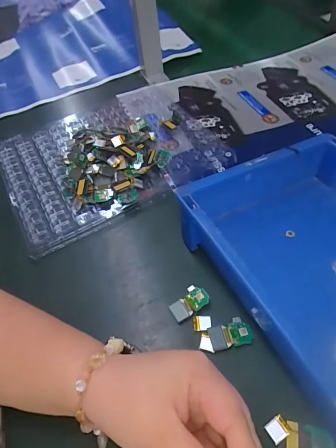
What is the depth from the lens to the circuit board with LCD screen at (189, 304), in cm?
33.2
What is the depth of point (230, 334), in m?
0.305
